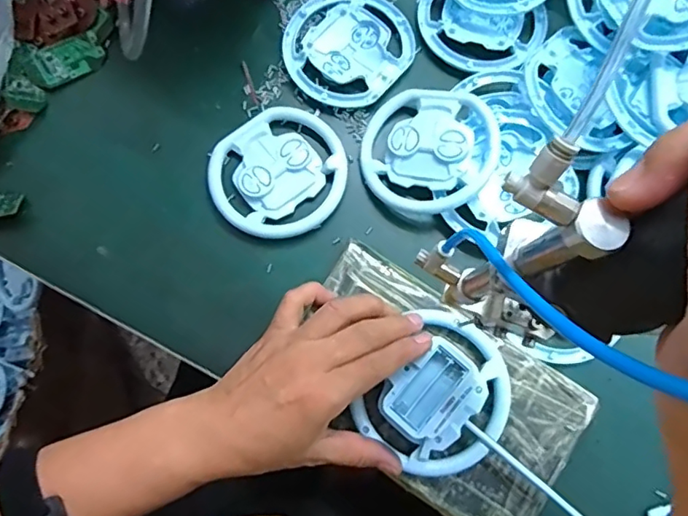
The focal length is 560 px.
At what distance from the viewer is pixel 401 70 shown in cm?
44.9

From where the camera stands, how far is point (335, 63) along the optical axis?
452 mm

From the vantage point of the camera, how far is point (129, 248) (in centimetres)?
42.5

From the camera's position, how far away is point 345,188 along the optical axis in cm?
42.8

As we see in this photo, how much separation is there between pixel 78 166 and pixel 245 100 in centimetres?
14.2

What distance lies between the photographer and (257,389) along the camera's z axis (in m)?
0.332

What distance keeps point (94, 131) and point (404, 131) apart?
248 millimetres

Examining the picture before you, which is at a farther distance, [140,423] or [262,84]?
[262,84]

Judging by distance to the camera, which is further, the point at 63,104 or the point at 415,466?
the point at 63,104

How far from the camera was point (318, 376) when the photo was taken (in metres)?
0.323

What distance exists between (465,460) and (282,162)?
24.8 cm

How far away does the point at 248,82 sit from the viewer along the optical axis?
45.0cm

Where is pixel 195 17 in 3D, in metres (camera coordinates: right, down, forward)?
(-0.128, -0.208, 0.478)

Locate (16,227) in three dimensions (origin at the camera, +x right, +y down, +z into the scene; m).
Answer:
(-0.250, -0.023, 0.427)

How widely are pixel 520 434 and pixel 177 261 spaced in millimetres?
272

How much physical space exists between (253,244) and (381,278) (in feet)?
0.332

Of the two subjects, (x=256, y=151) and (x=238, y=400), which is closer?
(x=238, y=400)

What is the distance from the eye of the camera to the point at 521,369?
0.380 meters

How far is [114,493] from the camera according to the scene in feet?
1.035

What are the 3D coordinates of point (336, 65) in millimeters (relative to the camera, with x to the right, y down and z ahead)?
(-6, -157, 452)

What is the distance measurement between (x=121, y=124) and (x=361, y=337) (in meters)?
0.271
